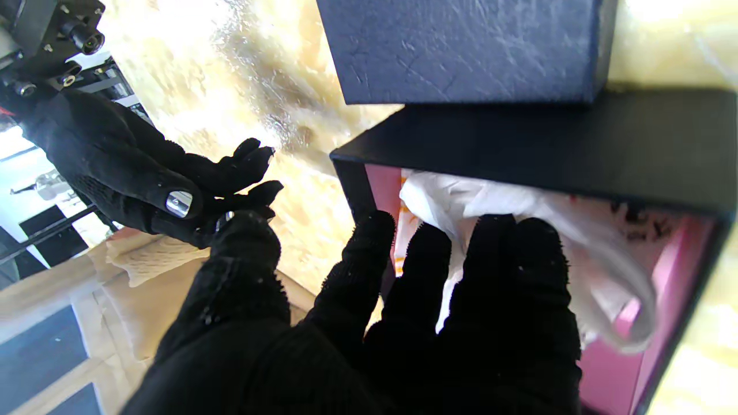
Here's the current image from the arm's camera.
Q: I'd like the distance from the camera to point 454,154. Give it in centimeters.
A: approx. 11.6 cm
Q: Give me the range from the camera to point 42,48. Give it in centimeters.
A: approx. 18.7 cm
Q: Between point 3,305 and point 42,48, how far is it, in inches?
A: approx. 31.6 in
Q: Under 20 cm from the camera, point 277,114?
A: no
